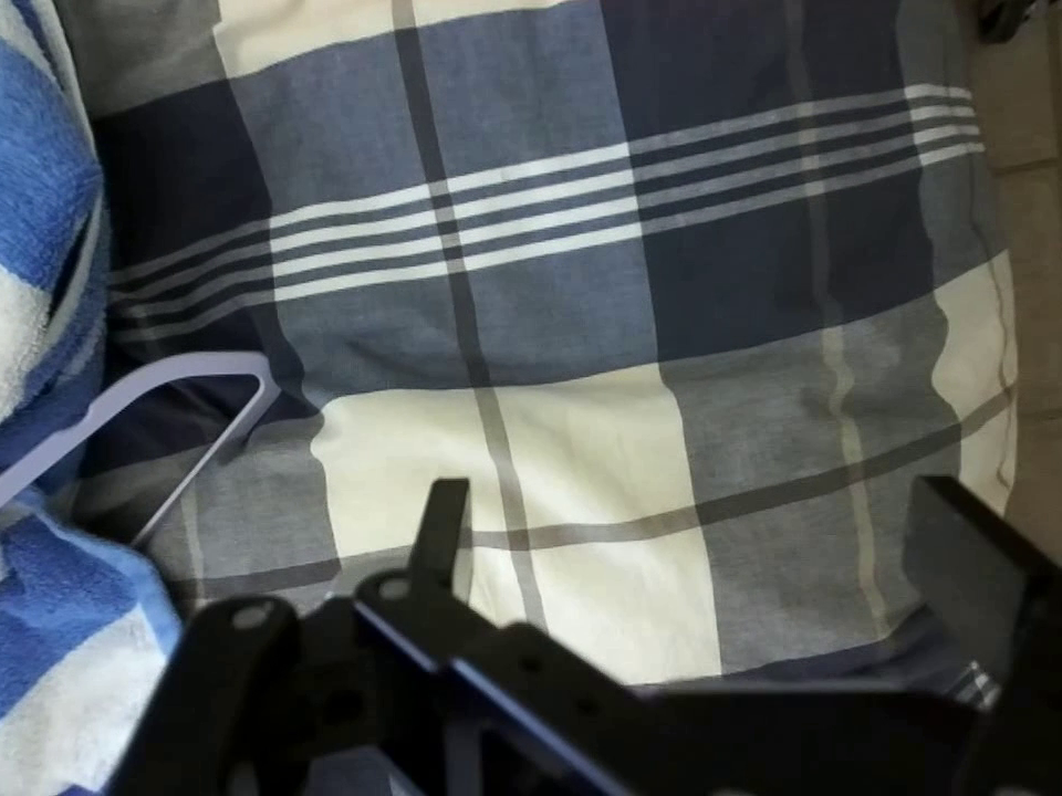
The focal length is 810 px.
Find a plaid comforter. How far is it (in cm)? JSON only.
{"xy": [586, 233], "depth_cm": 33.2}
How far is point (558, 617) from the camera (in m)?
0.34
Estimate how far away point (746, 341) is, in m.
0.34
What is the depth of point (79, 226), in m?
0.28
